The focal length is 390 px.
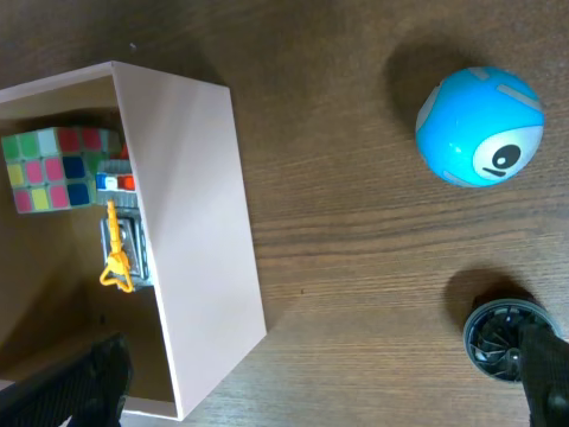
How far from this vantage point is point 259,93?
26.9 centimetres

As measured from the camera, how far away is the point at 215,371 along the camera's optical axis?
9.32 inches

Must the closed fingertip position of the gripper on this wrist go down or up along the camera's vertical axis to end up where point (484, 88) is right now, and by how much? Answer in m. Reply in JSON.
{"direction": "up", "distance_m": 0.091}

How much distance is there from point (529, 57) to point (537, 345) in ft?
0.602

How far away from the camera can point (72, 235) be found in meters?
0.362

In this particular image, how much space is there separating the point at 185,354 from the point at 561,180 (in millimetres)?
231

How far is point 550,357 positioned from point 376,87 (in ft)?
0.635

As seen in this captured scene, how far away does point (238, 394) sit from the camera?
32.3cm

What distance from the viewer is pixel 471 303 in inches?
9.28

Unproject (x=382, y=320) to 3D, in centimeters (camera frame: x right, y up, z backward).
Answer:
(6.8, -7.4, -26.2)

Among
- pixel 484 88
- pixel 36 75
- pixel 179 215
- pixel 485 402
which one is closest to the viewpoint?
pixel 484 88

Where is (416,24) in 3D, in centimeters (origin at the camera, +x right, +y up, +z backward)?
(7.9, 11.2, -22.1)

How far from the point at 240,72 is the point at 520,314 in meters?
0.235

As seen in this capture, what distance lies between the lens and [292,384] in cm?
30.1

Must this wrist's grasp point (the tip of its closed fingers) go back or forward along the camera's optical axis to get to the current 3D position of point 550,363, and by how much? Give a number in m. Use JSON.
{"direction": "back", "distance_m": 0.017}

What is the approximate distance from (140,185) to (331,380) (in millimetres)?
196

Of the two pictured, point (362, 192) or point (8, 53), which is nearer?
point (362, 192)

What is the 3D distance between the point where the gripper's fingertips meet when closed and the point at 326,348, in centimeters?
20.0

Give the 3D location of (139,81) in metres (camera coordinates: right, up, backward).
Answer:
(-0.074, 0.068, -0.202)

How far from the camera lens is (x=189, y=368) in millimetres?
216

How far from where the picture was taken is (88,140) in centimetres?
28.9

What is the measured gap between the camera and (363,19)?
0.764ft

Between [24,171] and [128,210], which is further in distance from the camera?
[24,171]

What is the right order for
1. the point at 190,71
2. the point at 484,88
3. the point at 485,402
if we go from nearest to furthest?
the point at 484,88 → the point at 485,402 → the point at 190,71

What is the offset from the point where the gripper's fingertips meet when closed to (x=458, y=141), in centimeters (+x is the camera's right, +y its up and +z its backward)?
(7.4, 6.8, -7.9)

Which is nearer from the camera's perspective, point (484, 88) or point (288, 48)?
point (484, 88)

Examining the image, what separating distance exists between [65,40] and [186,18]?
120 mm
